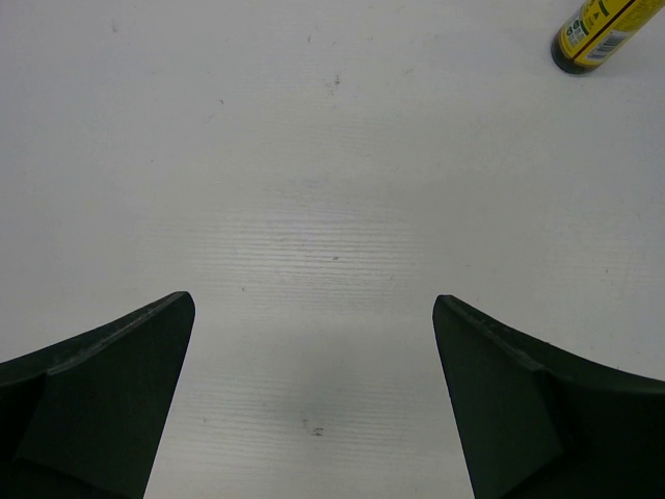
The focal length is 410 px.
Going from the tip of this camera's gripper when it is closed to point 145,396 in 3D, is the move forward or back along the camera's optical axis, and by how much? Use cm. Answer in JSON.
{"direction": "back", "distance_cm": 3.7}

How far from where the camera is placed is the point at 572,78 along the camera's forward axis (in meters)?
0.331

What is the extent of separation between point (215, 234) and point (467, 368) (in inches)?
9.45

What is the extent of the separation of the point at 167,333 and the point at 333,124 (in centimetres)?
24.2

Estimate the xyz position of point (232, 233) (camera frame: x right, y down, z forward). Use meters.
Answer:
(-0.073, -0.018, 0.314)

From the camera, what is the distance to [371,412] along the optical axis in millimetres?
299

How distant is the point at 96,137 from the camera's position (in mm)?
322

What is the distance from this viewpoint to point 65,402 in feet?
0.258

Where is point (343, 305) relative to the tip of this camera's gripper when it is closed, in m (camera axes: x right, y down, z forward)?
(0.018, 0.020, 0.159)

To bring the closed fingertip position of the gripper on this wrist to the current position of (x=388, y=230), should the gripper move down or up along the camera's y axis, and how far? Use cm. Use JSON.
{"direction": "up", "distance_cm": 3.7}

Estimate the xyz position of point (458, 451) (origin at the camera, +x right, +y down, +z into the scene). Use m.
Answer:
(0.097, 0.144, 0.296)

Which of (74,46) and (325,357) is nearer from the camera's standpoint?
(325,357)

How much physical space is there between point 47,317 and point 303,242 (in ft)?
0.666

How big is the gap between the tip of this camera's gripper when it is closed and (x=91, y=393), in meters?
0.078

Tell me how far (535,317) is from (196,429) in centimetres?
26.8

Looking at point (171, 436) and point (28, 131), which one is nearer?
point (171, 436)

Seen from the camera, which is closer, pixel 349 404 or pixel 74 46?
pixel 349 404

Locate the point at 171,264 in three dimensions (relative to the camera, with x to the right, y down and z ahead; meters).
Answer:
(-0.119, 0.006, 0.310)

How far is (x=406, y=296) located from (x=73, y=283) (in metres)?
0.255

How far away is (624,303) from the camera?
310 millimetres

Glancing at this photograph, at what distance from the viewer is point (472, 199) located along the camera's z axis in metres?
0.319

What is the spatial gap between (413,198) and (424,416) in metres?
0.165

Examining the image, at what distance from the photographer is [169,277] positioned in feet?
1.014

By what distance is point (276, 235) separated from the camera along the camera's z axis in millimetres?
314

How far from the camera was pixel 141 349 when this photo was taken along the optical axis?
4.33 inches
